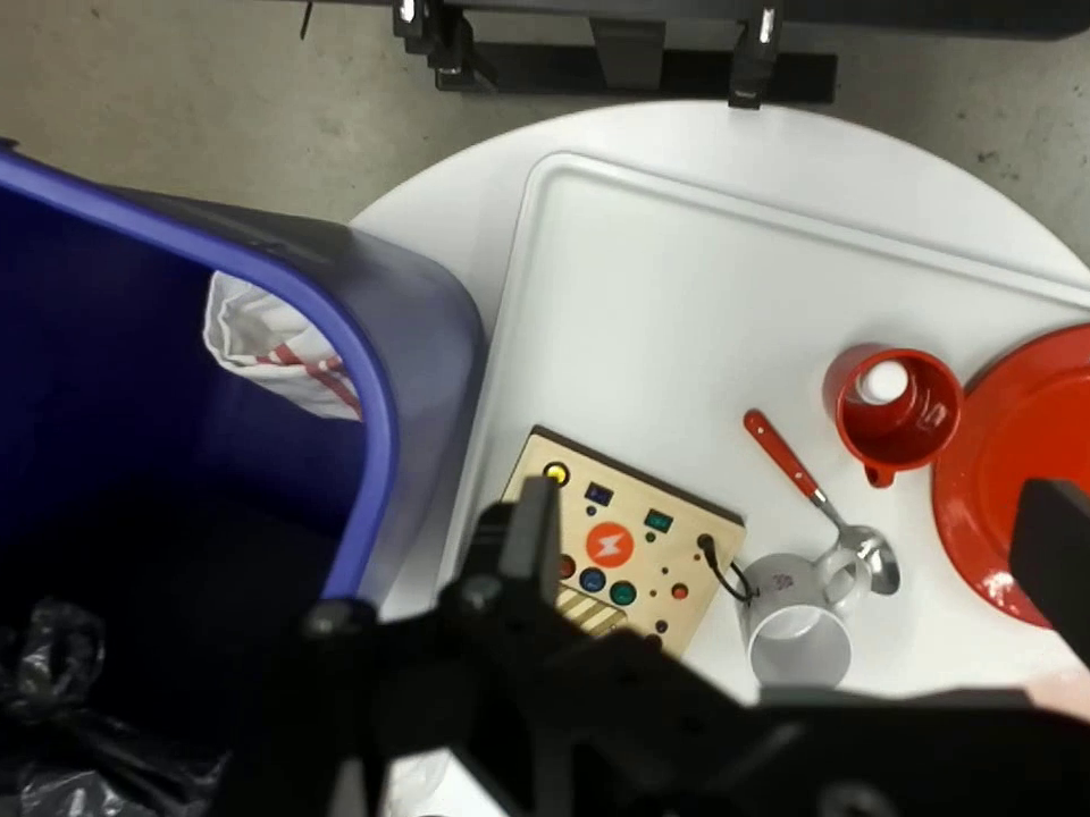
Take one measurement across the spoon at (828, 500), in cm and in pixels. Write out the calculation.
Physical size ≈ 19.6 cm
Edges: (757, 410), (898, 588)
Apparent size = √((898 − 757)² + (588 − 410)²) = 227 px
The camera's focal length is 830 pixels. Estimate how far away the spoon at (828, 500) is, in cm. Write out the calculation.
Depth = focal length × physical size ÷ apparent size = 830 × 19.6 ÷ 227 = 71.7 cm
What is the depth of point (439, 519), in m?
0.739
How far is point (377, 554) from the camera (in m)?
0.361
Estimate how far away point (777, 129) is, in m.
0.646
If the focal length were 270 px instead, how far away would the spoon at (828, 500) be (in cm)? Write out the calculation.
Depth = focal length × physical size ÷ apparent size = 270 × 19.6 ÷ 227 = 23.3 cm
